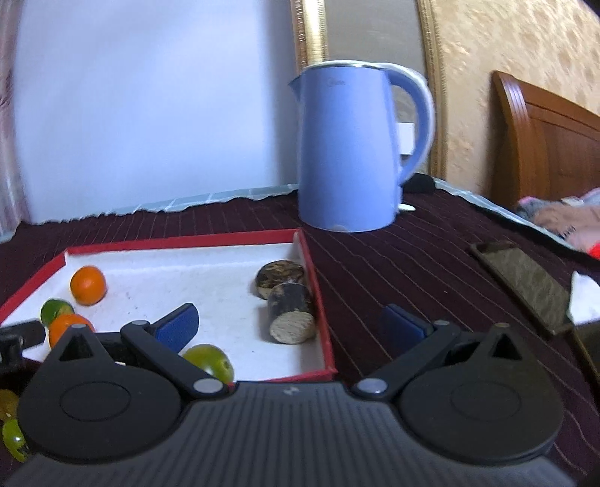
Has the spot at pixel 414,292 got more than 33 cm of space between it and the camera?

No

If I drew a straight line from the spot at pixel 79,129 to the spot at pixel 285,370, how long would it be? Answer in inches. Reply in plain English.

The 3D distance between the spot at pixel 79,129 and the spot at pixel 285,370 comes to 42.1 in.

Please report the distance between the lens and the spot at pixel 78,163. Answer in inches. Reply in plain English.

The spot at pixel 78,163 has a depth from the camera of 31.3 in.

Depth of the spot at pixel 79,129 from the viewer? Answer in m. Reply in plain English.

The spot at pixel 79,129 is at a depth of 0.745 m.

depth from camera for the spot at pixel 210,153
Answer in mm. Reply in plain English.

The estimated depth of the spot at pixel 210,153 from the camera is 811 mm.

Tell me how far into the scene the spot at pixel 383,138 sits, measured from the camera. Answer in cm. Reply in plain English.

From where the picture was taken, the spot at pixel 383,138 is about 34.9 cm away.

